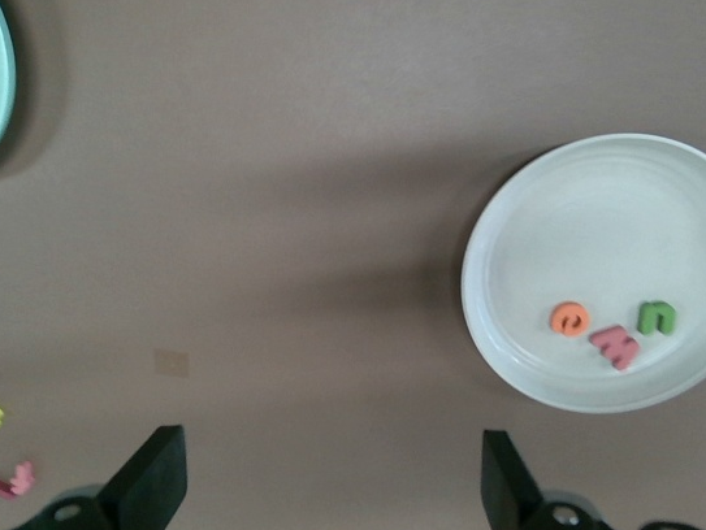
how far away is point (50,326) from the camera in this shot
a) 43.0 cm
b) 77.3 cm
a) 43.0 cm
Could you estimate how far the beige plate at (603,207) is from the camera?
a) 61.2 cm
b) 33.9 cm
b) 33.9 cm
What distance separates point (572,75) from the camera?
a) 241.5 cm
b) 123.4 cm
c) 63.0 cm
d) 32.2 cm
d) 32.2 cm
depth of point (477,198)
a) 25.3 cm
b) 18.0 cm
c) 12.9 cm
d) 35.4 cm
d) 35.4 cm
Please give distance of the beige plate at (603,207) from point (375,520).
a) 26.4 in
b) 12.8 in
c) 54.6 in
b) 12.8 in
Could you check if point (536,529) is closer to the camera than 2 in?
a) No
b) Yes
a) No
